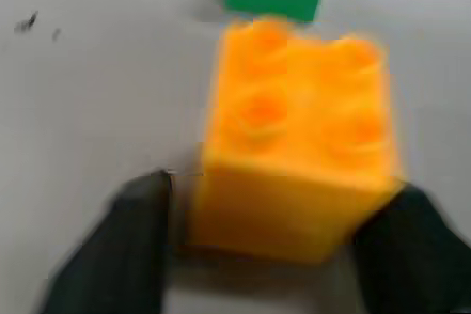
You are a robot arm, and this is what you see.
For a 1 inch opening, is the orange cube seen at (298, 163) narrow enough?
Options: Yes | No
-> No
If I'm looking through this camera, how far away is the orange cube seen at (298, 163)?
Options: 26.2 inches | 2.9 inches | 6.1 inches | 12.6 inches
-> 2.9 inches
